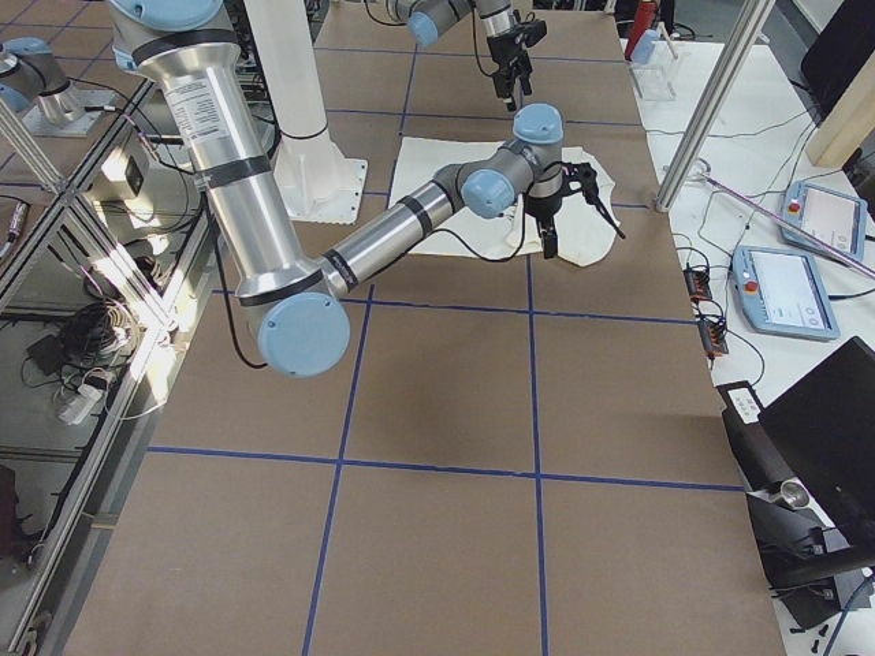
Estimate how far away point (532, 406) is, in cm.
109.3
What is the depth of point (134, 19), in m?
0.52
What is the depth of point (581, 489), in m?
0.99
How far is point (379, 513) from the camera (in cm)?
96.3
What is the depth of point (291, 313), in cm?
62.8
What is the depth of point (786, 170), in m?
1.70
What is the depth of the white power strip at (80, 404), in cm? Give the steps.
Physical size ~ 16.1 cm
Edge pixels: (66, 422), (94, 387)
Size in pixels = sqrt((94 - 66)**2 + (422 - 387)**2) = 45 px
Focal length ~ 500 px
Distance from the camera = focal length * physical size / size in pixels = 500 * 16.1 / 45 = 178.9 cm
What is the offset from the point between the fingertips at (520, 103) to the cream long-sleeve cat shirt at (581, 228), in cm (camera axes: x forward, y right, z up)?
12.6, 19.1, -29.4
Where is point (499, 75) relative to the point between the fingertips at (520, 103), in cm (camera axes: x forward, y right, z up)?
-9.4, -6.3, 2.3
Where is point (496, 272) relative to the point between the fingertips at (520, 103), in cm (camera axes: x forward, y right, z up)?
3.7, -5.4, -42.4
